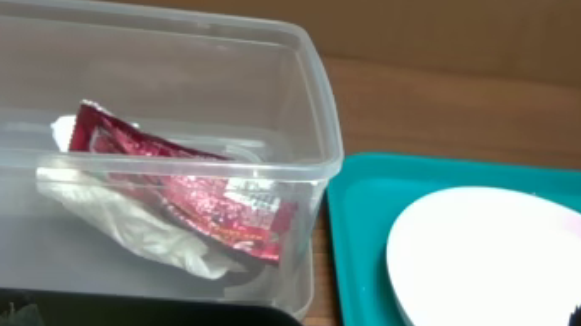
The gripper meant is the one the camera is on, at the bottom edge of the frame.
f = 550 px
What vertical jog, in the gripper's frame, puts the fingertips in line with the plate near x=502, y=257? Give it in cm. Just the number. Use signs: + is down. 16.2
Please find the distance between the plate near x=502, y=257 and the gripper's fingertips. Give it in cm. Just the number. 30.0
